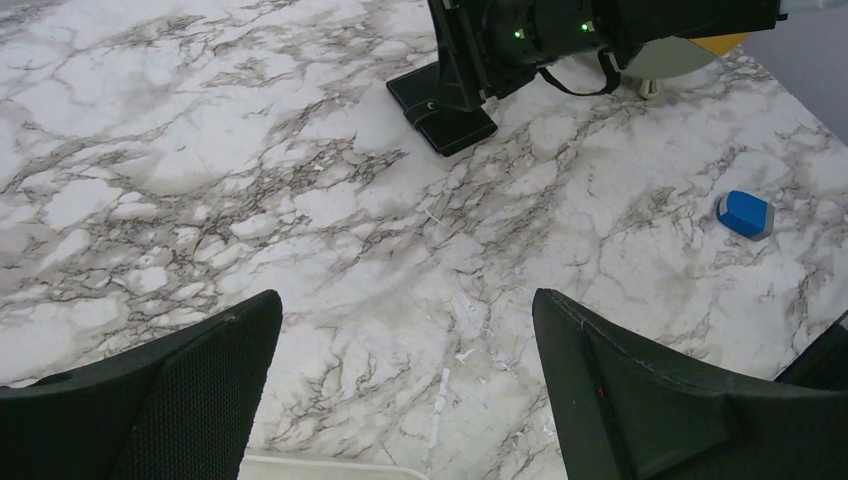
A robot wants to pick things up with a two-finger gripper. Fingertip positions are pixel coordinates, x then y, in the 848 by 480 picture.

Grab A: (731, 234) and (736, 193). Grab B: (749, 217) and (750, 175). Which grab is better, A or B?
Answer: A

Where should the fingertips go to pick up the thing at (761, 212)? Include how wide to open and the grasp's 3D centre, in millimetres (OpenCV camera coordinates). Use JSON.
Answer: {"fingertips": [[707, 204], [770, 240]], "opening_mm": 79, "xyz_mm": [348, -26, 480]}

